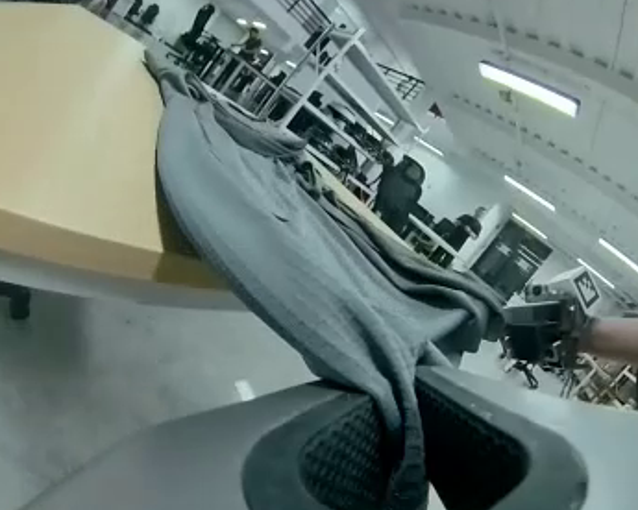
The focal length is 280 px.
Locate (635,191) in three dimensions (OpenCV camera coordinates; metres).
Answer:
(3.798, -0.751, 1.968)

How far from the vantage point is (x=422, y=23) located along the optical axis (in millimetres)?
2541

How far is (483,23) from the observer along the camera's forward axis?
199.6 cm

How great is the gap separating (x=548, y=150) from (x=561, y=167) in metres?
0.327

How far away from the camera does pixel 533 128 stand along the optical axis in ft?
9.669

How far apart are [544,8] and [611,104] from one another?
1.128 meters

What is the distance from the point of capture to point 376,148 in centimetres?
366.6

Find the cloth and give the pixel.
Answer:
[267,267]

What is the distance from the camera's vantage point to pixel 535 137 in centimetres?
308.7

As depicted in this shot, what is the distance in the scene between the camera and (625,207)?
218.4 cm

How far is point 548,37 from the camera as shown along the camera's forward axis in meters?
1.492

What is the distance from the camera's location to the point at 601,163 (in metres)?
2.205

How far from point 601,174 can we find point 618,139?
954 mm

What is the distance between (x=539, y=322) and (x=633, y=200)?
4.153 m

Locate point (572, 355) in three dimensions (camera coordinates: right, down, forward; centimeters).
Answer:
(37.1, 16.7, 30.2)
